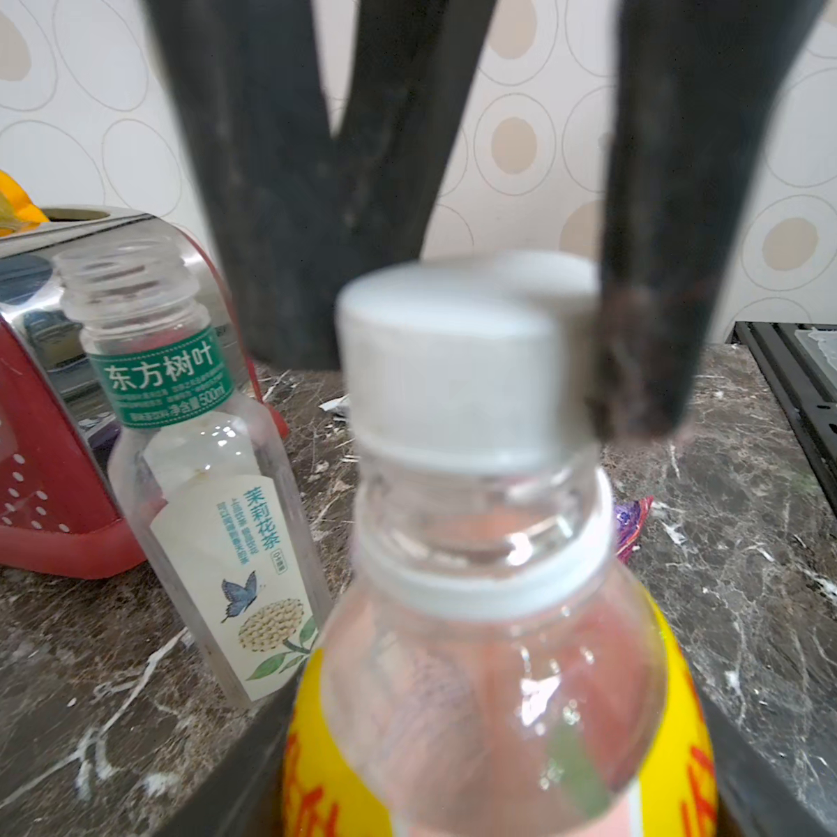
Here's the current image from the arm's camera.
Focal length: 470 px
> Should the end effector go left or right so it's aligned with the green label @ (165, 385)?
Looks like left.
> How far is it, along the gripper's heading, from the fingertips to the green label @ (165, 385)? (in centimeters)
9.0cm forward.
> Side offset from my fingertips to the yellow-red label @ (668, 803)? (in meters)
About 0.023m to the right.
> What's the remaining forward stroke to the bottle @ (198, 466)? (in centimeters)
Around 8.7cm forward.
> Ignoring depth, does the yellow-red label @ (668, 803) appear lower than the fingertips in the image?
Yes.
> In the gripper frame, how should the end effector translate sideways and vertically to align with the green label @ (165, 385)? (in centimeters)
The gripper should go 11.4cm to the left and 2.3cm up.
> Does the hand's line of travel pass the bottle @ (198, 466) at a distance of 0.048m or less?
no
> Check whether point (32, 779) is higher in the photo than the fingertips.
No.
